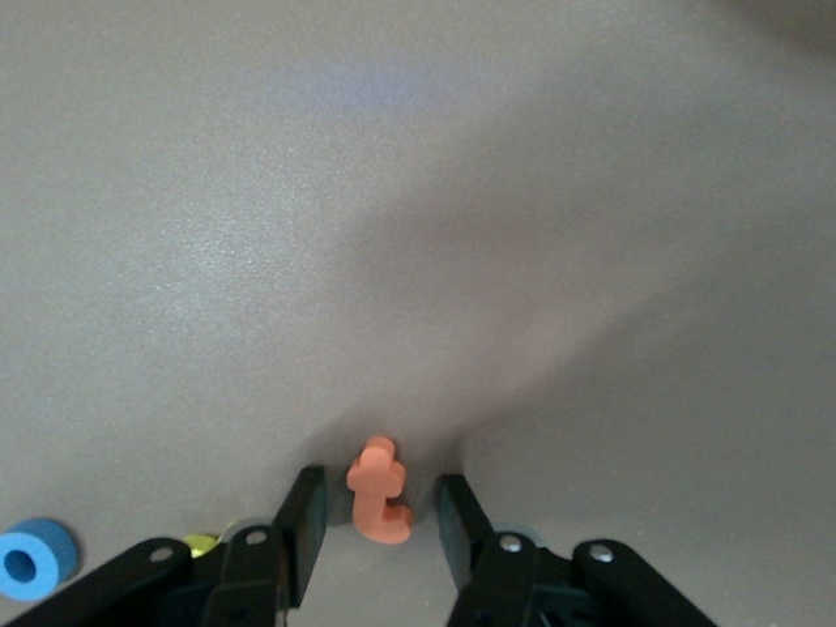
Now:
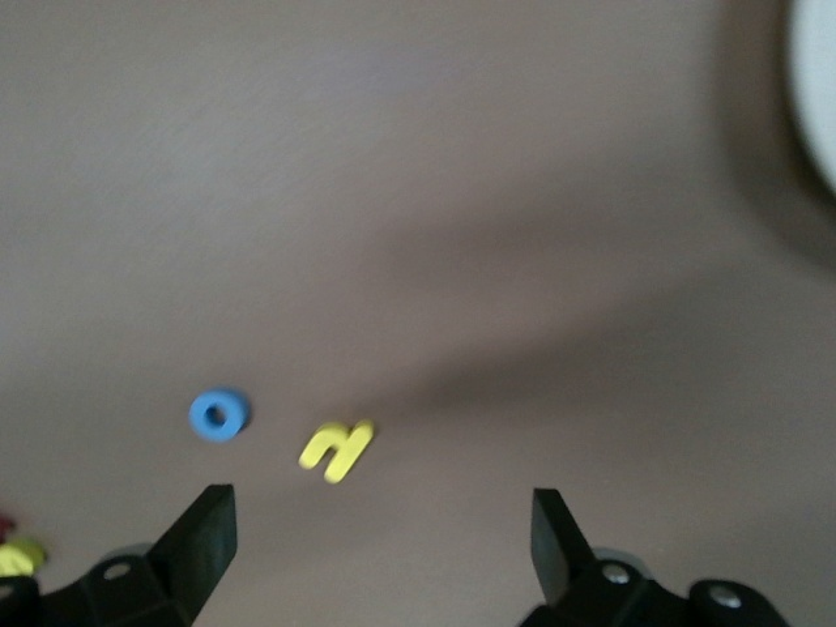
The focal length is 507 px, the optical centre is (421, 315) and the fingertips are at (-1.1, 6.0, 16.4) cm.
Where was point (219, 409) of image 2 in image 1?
[26, 555]
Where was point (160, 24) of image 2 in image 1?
out of view
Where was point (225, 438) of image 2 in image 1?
[40, 594]
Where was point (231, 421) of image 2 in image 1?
[46, 570]
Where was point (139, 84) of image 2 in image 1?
out of view
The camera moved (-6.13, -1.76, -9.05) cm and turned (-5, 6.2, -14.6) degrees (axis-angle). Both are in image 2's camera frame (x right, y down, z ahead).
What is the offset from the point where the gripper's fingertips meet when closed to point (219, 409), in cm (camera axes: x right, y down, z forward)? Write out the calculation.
Same point in image 1: (26, 555)
Lens distortion: small
With the camera's turn undone = (26, 555) rotated by (5, -6.2, 14.6) degrees = (-104, 404)
Disparity in x = -104 − 219 = -323 px
Pixels from centre = -104 − 421 = -525 px
Depth = (focal length × move right − pixels from centre × move ahead) ÷ disparity = (507 × (-6.13) − (-525) × (-9.05)) ÷ (-323) = (-3107.91 − 4751.25) ÷ (-323) = -7859.16 ÷ (-323) = 24.3 cm
Right of the camera = (x − centre x) × depth ÷ focal length = (219 − 421) × 24.3 ÷ 507 = -9.7 cm
Down from the camera = (y − centre y) × depth ÷ focal length = (409 − 315) × 24.3 ÷ 507 = 4.5 cm
From the fingertips = (right, down, depth) − fingertips = (-9.7, 4.5, 24.3) − (-1.1, 6.0, 16.4) = (-8.6, -1.5, 7.9) cm
Between the fingers? no
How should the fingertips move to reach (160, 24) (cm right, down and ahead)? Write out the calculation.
Same point in image 1: out of view, so can't triangulate
Depth by eye ≈ 20.3 cm
Right of the camera ≈ -10.6 cm
Down from the camera ≈ -11.8 cm
From the fingertips = (right, down, depth) − fingertips = (-10.6, -11.8, 20.3) − (-1.1, 6.0, 16.4) = (-9.5, -17.8, 3.9) cm
Between the fingers? no
